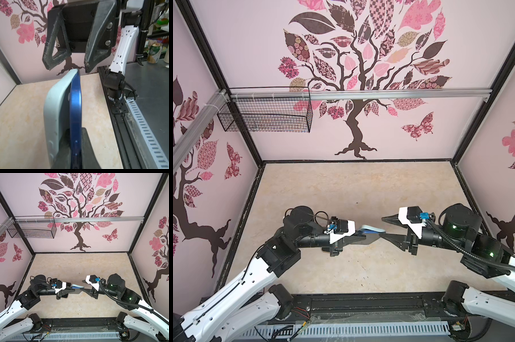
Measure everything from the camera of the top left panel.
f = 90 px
So how much further back is pixel [141, 99] than pixel [55, 154], then?
Options: 811mm | 2929mm | 426mm | 1541mm
426mm
which one closer to camera, pixel [116, 65] or pixel [12, 99]?
Options: pixel [12, 99] | pixel [116, 65]
pixel [116, 65]
Check: pixel [126, 138] nearer than 600mm to camera?
Options: Yes | No
Yes
What's the distance from my viewpoint to pixel [59, 88]?
Options: 32mm | 47mm | 67mm
67mm
Say the depth of pixel [165, 90].
Options: 249mm | 513mm
513mm
distance pixel [126, 138] and pixel [55, 154]
Options: 642mm | 384mm
384mm
